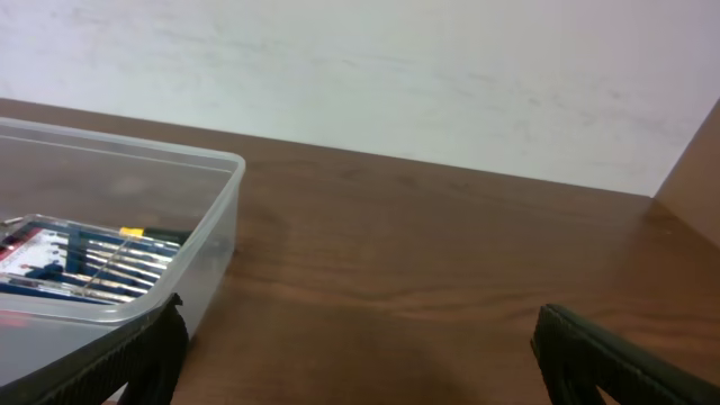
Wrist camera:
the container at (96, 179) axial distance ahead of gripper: 230 mm
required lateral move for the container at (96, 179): left
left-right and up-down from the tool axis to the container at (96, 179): left: 236 mm and down: 46 mm
